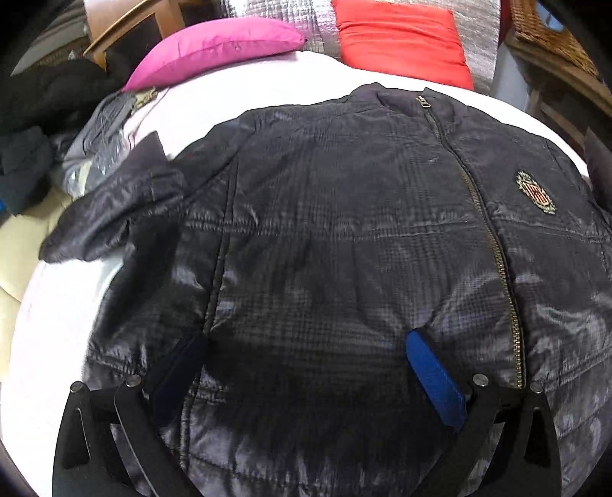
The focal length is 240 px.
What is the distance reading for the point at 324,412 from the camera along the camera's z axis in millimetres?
87

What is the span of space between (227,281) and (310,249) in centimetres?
4.7

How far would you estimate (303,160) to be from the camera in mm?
160

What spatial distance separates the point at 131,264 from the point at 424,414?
17.6 cm

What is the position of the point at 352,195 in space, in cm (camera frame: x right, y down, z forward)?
(2.9, -4.1, 13.8)

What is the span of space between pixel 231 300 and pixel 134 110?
553mm

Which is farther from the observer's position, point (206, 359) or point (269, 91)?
point (269, 91)

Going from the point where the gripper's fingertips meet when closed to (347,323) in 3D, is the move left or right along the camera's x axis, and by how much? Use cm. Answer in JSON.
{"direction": "right", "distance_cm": 2.0}

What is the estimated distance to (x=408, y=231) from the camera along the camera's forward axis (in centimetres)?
12.1

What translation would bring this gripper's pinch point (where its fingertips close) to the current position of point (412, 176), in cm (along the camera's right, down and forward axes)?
(7.4, -9.4, 1.1)

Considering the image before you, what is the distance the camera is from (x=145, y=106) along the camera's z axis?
0.34 metres

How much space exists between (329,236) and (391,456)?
115mm

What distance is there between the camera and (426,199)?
12.9cm

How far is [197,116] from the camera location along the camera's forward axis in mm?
357

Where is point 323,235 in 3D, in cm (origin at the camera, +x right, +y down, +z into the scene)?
(1.0, -1.5, 12.5)

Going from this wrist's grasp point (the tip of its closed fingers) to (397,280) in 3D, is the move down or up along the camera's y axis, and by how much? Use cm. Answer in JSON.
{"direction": "up", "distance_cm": 2.6}

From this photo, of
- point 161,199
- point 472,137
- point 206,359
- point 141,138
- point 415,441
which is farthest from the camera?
point 141,138

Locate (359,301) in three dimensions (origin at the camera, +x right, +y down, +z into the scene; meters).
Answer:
(0.027, 0.019, 0.113)

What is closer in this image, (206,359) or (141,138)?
(206,359)

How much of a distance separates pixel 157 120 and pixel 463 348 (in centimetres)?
59.4

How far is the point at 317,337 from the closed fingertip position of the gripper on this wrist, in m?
0.03

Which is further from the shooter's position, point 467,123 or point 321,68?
point 321,68

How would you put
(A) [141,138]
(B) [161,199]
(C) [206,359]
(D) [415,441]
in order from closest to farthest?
(D) [415,441], (C) [206,359], (B) [161,199], (A) [141,138]

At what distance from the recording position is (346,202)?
135 mm

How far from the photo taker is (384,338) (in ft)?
0.34

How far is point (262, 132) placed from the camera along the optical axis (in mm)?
189

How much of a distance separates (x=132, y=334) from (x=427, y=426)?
155mm
